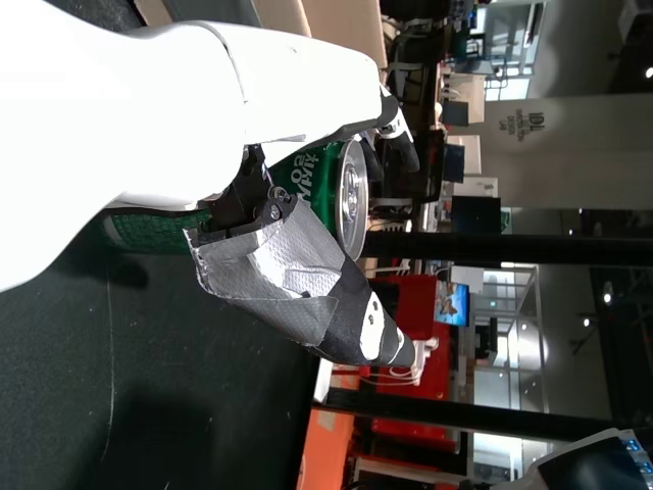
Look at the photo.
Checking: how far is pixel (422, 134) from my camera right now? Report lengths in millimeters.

2504 millimeters.

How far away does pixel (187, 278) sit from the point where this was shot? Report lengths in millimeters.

256 millimeters.

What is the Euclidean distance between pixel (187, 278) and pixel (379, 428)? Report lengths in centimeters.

412 centimeters.

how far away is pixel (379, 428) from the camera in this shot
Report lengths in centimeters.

394 centimeters.

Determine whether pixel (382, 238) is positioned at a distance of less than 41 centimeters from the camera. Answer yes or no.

No.

